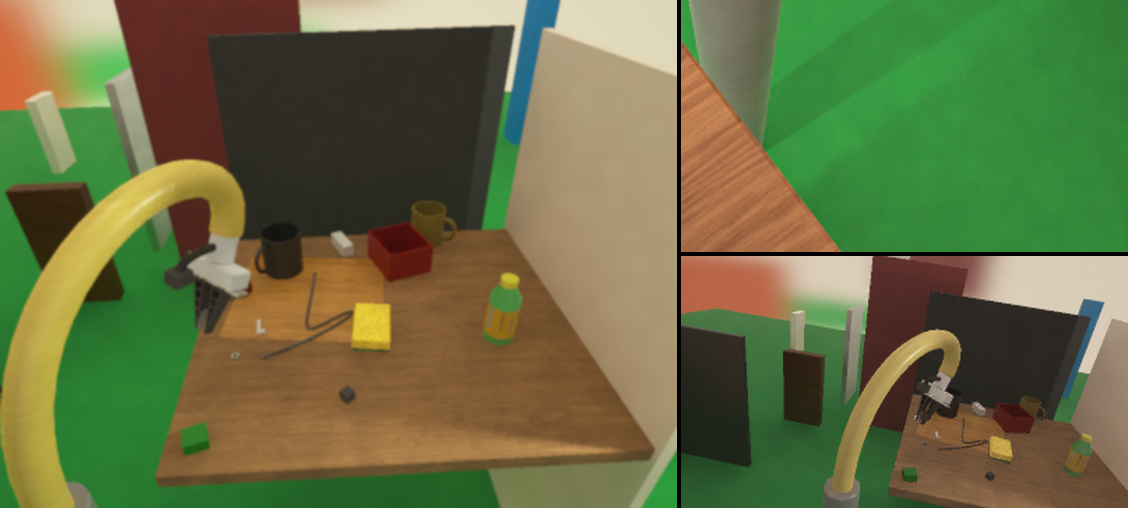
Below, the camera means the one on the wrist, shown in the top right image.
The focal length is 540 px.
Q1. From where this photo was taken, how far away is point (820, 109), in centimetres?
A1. I'd say 102 cm.

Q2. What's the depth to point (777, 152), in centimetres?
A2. Roughly 97 cm.

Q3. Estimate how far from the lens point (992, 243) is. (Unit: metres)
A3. It's 1.04 m away.

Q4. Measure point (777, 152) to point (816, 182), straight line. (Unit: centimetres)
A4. The distance is about 9 cm.

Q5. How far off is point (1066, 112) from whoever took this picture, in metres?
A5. It's 1.18 m away.

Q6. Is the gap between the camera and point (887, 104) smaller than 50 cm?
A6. No

